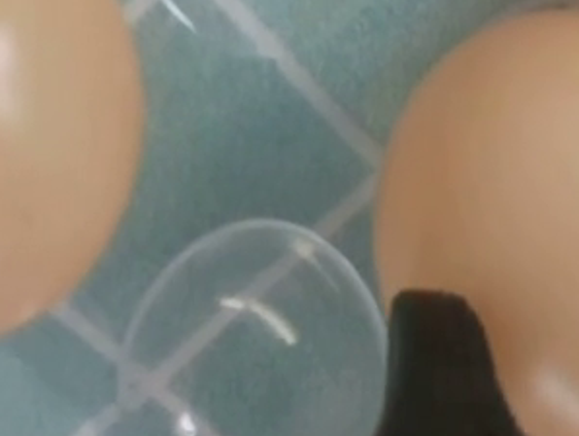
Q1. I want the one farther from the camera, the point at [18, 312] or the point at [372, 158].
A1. the point at [372, 158]

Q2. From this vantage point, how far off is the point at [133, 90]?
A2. 13.3 cm

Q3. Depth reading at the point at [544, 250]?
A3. 12.3 cm

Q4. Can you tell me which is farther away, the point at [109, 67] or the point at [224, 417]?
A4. the point at [224, 417]

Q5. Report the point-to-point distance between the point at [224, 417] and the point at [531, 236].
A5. 7.3 cm

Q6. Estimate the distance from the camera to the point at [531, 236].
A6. 12.3 cm

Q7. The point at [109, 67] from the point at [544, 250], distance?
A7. 5.0 cm

